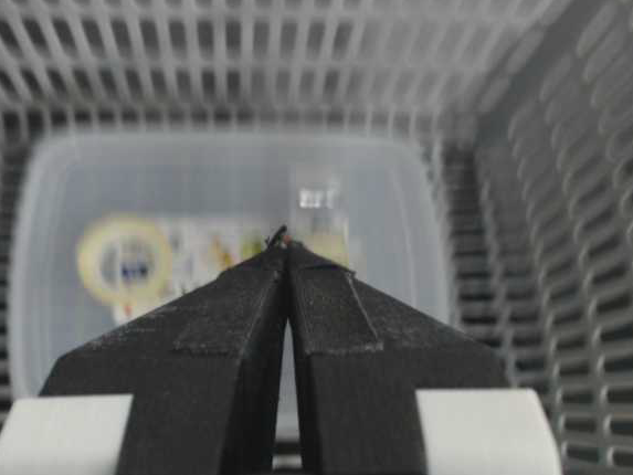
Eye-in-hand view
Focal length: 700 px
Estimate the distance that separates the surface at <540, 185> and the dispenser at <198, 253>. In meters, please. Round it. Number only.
0.22
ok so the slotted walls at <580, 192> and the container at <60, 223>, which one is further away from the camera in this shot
slotted walls
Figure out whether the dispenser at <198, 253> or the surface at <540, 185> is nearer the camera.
dispenser at <198, 253>
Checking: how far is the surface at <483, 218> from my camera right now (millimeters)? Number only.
458
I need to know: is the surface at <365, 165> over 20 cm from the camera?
Yep.
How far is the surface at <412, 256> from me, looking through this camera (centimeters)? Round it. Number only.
36
